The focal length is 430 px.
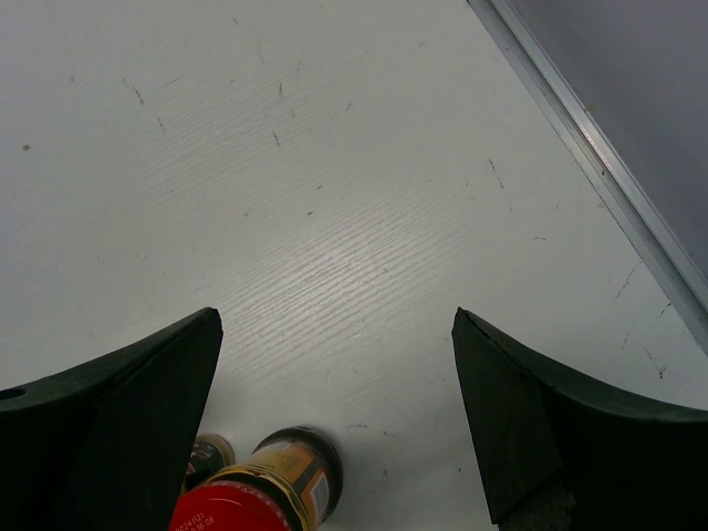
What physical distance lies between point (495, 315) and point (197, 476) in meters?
0.222

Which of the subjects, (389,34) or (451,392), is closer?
(451,392)

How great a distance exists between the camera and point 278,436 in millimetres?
285

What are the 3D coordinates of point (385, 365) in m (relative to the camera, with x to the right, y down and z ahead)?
(0.022, 0.067, 0.310)

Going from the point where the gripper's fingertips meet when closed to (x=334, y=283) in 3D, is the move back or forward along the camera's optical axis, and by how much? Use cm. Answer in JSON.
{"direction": "forward", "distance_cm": 17.5}

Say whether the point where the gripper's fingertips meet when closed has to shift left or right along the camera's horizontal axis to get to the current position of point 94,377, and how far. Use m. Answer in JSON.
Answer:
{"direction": "left", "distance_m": 0.045}

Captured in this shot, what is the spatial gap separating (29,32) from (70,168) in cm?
14.4

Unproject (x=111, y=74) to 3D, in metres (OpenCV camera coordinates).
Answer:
(-0.214, -0.174, 0.377)

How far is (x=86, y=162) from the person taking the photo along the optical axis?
1.205ft

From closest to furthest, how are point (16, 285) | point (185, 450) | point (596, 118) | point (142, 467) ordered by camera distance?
point (142, 467) < point (185, 450) < point (596, 118) < point (16, 285)

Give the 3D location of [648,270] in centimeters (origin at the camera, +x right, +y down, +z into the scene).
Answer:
(20.3, -0.1, 29.6)

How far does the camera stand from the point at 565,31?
33.6 centimetres

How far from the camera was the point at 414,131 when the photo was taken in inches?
13.10

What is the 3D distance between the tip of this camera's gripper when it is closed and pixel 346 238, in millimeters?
183

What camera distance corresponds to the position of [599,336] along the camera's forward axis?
0.294 meters

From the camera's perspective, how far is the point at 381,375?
1.017 feet

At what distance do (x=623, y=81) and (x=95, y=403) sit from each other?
378mm

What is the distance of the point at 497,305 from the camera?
1.004 feet

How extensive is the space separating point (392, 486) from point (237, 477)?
0.468 feet

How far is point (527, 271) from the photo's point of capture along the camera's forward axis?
30.7 centimetres

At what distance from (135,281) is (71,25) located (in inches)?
9.82

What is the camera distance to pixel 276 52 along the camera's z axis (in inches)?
14.12

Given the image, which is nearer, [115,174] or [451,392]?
[451,392]

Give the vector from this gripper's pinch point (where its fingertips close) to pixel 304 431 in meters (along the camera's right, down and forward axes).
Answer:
(-0.027, 0.092, 0.145)

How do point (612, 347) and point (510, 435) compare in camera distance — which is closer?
point (510, 435)

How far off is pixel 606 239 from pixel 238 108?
0.300 metres

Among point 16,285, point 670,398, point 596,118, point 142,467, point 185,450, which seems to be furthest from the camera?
point 16,285
